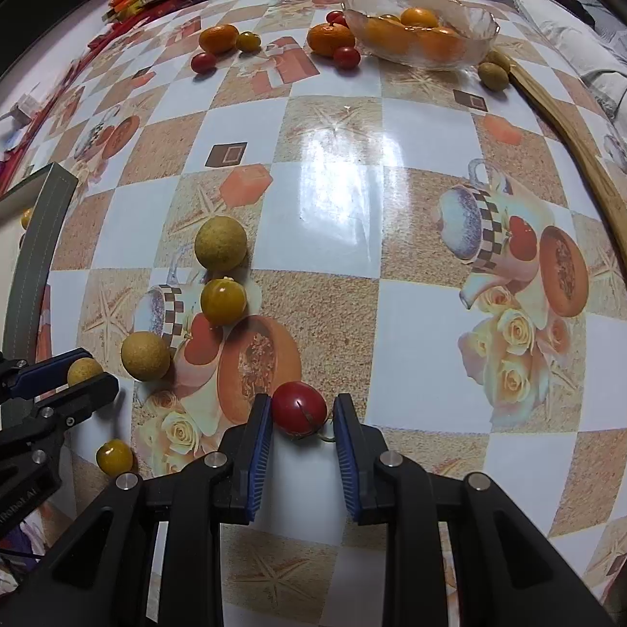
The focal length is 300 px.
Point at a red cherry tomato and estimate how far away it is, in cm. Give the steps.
Pixel: (299, 410)
Edge pixels: (299, 381), (299, 436)
Apparent size = 436 − 381 = 55 px
Physical size ≈ 2.2 cm
Distance from the camera = focal length × physical size ÷ apparent size = 300 × 2.2 ÷ 55 = 12.0 cm
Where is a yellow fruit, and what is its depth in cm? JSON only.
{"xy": [143, 351], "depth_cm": 12.5}
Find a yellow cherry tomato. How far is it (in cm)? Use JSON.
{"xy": [114, 456], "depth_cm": 12.7}
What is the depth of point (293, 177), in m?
0.147
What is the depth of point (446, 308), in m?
0.124
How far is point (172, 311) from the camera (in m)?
0.149
